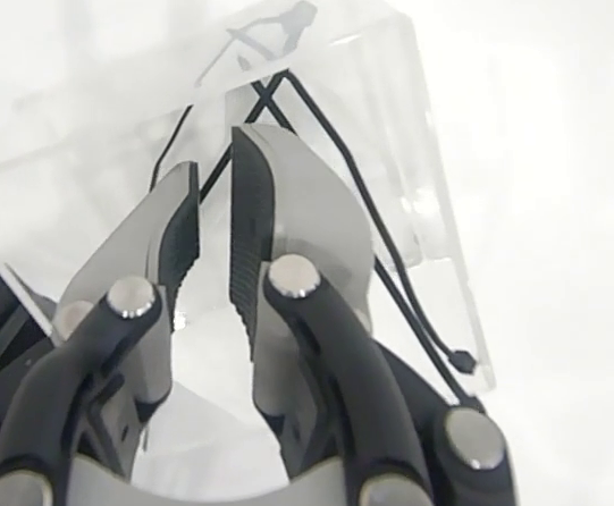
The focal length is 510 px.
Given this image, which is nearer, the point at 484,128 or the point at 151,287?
the point at 151,287

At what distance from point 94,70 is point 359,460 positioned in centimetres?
10.3

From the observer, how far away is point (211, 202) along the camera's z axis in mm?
145

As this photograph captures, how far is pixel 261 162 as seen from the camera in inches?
4.31

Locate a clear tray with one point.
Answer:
[419,144]

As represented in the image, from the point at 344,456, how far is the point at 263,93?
84 mm

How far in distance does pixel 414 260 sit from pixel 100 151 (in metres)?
0.100

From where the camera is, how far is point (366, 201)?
148mm

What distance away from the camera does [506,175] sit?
15.0cm

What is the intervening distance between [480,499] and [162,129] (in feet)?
0.333

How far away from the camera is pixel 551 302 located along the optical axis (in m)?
0.183

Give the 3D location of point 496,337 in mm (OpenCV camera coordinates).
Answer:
(61, 25, 192)

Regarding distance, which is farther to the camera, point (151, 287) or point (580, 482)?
point (580, 482)

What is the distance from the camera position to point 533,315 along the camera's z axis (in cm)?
18.7

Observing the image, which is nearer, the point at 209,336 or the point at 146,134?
the point at 146,134

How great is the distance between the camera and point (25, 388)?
7.1 centimetres

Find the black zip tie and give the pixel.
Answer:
(353, 161)

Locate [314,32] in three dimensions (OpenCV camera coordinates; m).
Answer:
(0.002, -0.054, 0.118)

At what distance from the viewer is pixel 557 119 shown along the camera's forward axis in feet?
0.461
